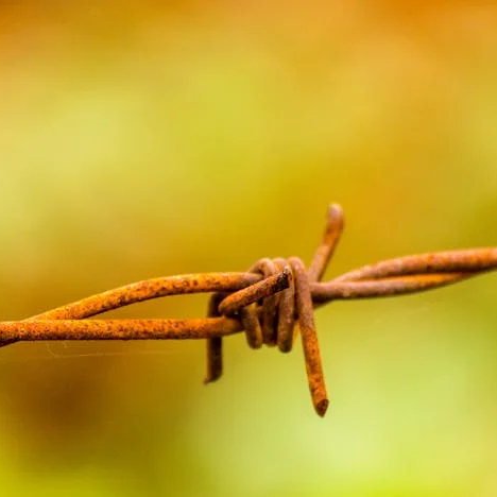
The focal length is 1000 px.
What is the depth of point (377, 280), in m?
0.131
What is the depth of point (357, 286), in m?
0.129
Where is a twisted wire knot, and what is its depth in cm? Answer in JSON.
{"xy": [280, 310], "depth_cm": 11.8}
